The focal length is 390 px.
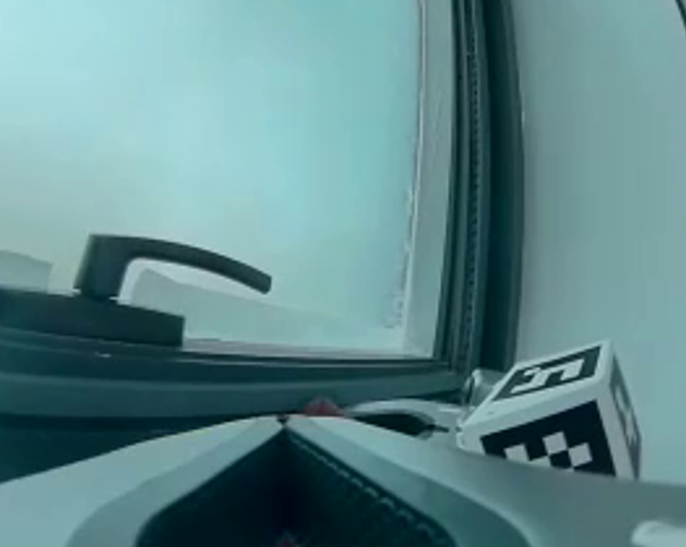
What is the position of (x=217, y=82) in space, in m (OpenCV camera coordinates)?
(-0.099, -0.157, 0.287)

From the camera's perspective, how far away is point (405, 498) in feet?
0.245

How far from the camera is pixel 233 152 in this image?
0.303 metres

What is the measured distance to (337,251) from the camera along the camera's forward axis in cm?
41.1

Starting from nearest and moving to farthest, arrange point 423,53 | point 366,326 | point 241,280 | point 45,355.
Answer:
point 45,355 → point 241,280 → point 366,326 → point 423,53

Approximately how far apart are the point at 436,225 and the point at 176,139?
1.147 ft

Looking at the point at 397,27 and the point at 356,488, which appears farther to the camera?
the point at 397,27

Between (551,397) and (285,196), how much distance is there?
266mm

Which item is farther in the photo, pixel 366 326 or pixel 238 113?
pixel 366 326

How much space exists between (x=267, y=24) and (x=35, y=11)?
0.209 meters

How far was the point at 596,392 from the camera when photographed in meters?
0.153

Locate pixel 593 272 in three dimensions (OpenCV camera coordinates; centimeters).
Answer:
(32.2, 0.4, 48.3)

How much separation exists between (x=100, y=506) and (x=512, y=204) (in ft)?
1.746

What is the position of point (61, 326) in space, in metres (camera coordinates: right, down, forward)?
(-0.145, 0.032, 0.175)

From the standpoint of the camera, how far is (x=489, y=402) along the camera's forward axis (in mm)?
191

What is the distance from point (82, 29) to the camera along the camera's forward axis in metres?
0.200

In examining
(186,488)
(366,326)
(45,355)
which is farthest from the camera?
(366,326)

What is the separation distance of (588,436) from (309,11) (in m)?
0.427

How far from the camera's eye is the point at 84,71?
20.5 centimetres

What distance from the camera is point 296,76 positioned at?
356mm

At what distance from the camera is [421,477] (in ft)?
0.265

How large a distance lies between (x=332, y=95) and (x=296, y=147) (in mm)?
88

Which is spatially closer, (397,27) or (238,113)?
(238,113)
